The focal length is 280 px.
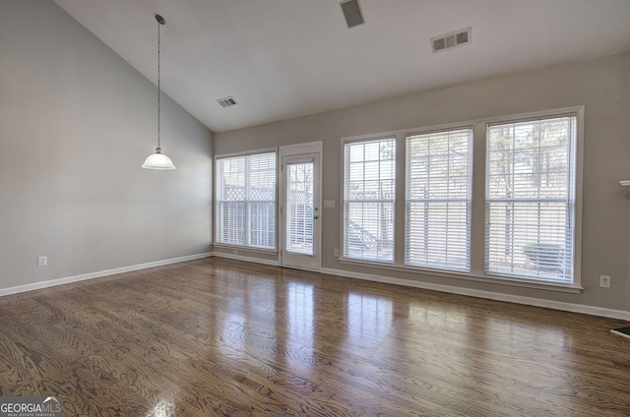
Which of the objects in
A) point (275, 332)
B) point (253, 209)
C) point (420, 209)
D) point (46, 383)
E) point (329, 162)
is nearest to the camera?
point (46, 383)

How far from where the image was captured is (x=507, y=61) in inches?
130

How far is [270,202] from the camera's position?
18.3ft

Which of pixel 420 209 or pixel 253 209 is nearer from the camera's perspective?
pixel 420 209

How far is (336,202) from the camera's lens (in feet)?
15.6

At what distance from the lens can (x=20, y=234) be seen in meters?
3.69

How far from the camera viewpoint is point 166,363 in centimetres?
207

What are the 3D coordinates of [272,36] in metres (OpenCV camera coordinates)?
(-0.55, -2.21, 3.66)

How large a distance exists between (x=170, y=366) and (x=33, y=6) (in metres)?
4.91

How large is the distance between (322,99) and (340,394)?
4077 mm

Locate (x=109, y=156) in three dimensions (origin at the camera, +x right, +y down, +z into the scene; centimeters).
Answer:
(-330, -83, 459)

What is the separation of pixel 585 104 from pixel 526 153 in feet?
2.33

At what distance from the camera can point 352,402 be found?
1.68 meters

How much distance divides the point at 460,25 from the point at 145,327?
442 cm

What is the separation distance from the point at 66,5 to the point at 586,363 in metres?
6.98

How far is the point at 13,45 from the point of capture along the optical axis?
3580 mm

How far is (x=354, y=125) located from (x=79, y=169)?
4.23m

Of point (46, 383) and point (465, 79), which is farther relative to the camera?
point (465, 79)

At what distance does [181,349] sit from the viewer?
2275mm

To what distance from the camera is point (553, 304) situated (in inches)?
128

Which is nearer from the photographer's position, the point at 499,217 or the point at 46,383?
the point at 46,383

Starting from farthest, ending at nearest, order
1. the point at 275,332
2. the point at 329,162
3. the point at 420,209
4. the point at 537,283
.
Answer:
the point at 329,162
the point at 420,209
the point at 537,283
the point at 275,332

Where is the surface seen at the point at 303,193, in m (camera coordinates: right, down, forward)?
(-0.20, -0.27, 5.13)
